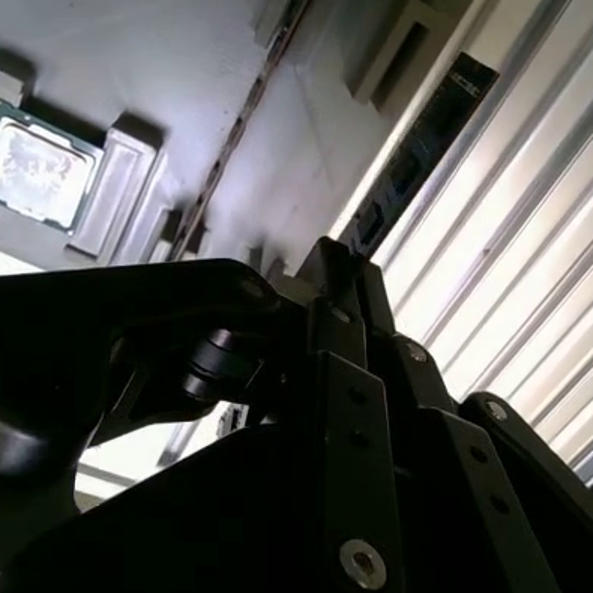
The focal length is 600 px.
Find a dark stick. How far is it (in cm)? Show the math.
Location: (422, 143)
Edge pixels: (353, 249), (480, 63)
Apparent span = √((480 − 353)² + (249 − 63)²) = 225 px
Physical span ≈ 5.3 cm
Distance = focal length × physical span ÷ apparent span = 600 × 5.3 ÷ 225 = 14.1 cm
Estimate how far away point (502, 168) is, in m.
0.234
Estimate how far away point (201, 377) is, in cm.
10.5
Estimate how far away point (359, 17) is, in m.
0.197
